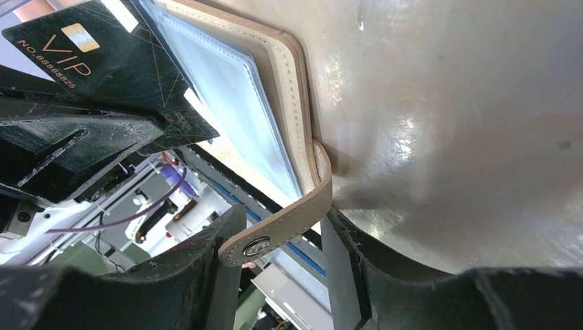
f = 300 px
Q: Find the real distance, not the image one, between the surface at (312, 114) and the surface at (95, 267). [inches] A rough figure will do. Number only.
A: 38
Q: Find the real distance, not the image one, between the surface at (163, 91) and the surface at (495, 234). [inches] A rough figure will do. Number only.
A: 6
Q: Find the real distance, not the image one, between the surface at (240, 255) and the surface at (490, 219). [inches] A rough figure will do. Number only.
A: 3
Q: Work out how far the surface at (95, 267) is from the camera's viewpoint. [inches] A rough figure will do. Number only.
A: 33
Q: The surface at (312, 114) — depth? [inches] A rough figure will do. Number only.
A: 4
